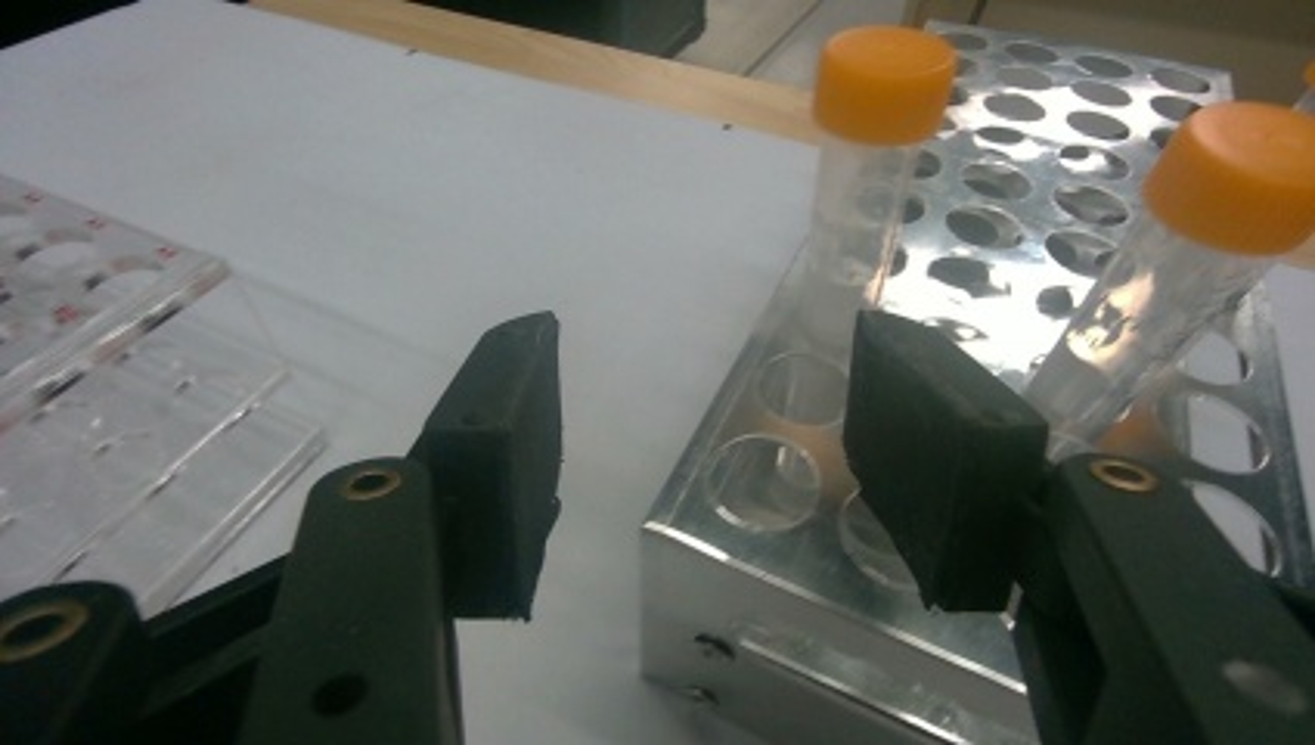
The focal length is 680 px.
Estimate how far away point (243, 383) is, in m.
0.205
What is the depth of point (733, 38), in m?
2.130
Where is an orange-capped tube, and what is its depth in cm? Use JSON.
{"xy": [1229, 178], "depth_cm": 8.5}
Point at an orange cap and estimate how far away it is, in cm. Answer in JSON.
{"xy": [888, 63], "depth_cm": 10.0}
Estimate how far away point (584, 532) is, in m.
0.188
